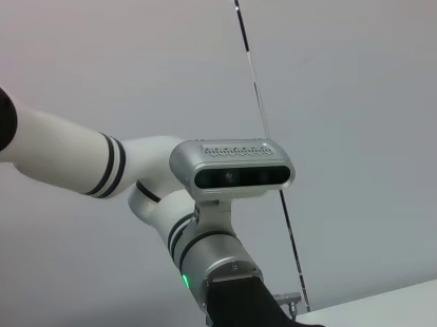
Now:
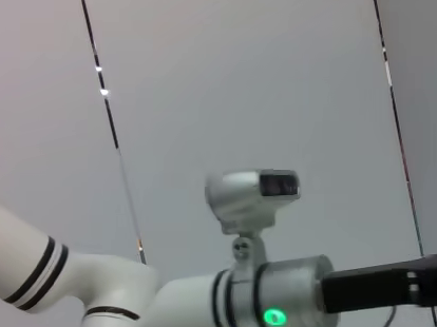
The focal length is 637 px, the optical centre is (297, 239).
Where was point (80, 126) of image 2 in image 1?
[211, 26]
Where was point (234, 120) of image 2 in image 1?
[370, 12]
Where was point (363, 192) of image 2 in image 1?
out of view
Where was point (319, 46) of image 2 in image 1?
out of view
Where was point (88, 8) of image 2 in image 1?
out of view
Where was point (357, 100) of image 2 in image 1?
out of view
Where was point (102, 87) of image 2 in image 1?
out of view
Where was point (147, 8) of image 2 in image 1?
out of view
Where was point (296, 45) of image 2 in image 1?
out of view
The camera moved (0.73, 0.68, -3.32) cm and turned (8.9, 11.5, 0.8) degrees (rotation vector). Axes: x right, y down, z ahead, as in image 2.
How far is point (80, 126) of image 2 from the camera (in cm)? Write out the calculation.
Same point in image 1: (211, 26)
Lens distortion: small
Corrected for the turn = (211, 26) rotated by (-8.9, -11.5, -0.8) degrees = (79, 126)
Shift in x = 79 - 80 = -1 px, too small to triangulate
Depth by eye ≈ 80.0 cm
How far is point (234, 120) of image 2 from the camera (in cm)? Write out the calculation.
Same point in image 1: (370, 12)
Lens distortion: small
Corrected for the turn = (370, 12) rotated by (-8.9, -11.5, -0.8) degrees = (239, 119)
Shift in x = 239 - 234 = 5 px, too small to triangulate
Depth by eye ≈ 85.9 cm
